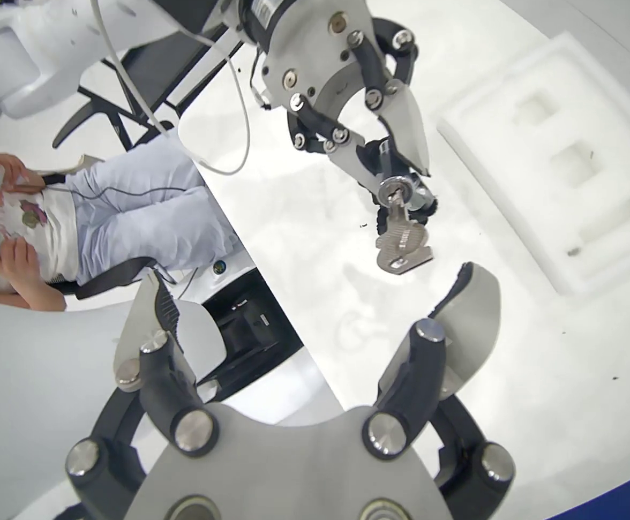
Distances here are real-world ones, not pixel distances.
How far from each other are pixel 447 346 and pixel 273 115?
0.542m

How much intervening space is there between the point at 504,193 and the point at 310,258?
1.025 ft

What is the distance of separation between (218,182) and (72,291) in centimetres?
58.2

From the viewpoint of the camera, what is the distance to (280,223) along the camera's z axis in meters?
0.495

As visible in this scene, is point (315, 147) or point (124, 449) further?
point (315, 147)

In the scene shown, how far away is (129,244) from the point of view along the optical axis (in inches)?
26.31

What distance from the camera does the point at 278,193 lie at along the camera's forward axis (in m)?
0.497

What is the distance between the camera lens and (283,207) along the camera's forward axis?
19.46 inches

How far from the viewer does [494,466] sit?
2.55 inches

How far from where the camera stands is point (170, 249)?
68.5 centimetres

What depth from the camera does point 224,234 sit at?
0.694m

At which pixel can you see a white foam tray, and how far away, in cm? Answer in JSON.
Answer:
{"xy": [572, 165], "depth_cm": 33.2}

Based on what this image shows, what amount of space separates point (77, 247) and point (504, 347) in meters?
0.998

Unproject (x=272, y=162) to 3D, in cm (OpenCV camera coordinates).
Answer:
(-8.7, -19.5, 50.1)

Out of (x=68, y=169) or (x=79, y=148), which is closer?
(x=68, y=169)

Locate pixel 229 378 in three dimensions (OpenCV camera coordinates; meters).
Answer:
(-0.294, 0.401, 0.851)

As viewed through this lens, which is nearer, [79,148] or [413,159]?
[413,159]

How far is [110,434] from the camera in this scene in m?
0.068
